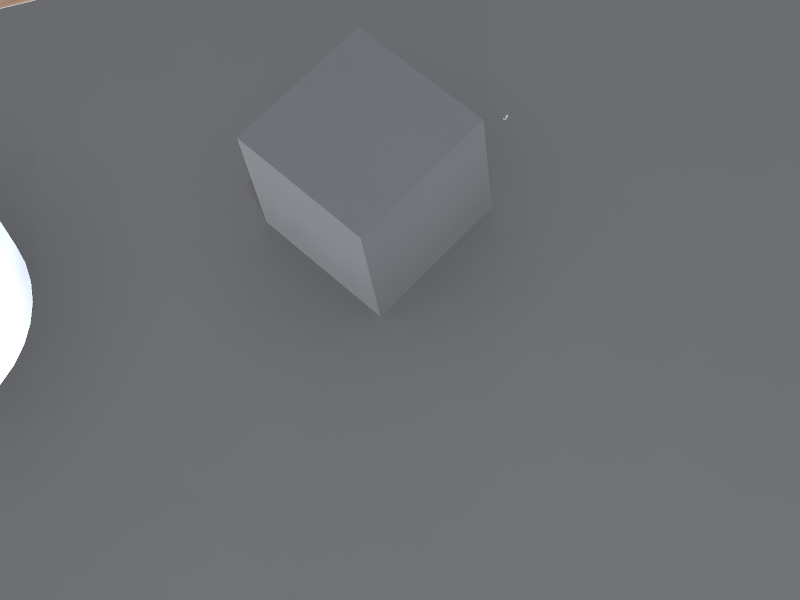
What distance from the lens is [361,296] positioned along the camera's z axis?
1.479ft

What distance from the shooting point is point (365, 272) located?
1.412 ft

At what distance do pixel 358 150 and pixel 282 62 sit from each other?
0.081 m

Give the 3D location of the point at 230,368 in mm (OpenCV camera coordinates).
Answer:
(-46, 19, 449)

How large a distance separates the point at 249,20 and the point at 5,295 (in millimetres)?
119

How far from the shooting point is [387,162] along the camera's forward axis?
42.0 centimetres

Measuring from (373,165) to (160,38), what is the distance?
0.114 meters

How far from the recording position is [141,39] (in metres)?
0.502

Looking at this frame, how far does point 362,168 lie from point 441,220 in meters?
0.033

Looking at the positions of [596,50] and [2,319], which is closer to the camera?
[2,319]

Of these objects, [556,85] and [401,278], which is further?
[556,85]

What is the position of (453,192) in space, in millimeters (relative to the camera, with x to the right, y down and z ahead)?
(14, -29, 437)

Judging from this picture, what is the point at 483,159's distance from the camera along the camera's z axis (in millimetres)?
438

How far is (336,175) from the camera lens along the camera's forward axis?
420 mm

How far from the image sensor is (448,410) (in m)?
0.437

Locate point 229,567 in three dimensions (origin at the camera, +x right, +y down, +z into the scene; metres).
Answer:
(-0.044, 0.069, 0.424)

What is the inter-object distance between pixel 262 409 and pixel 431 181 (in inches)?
3.07

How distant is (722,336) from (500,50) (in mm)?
112

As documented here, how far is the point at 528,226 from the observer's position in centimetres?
46.0

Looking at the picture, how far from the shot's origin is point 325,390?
44.3 cm
